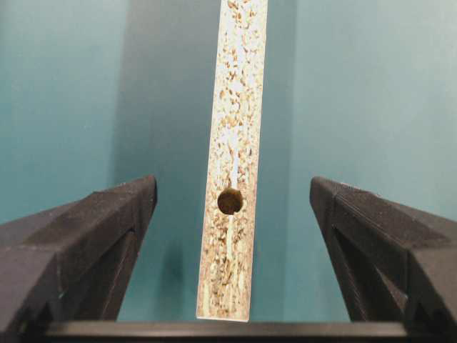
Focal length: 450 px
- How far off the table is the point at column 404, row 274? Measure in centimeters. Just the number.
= 10.9
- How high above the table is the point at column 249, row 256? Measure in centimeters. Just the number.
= 4.4
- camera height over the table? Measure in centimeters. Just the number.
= 18.2
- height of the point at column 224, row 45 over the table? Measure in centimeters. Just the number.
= 4.4
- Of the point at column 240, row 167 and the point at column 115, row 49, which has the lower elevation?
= point at column 115, row 49
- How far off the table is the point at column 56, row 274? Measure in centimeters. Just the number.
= 11.3
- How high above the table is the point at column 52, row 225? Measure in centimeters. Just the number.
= 10.1
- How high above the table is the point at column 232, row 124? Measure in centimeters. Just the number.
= 4.4
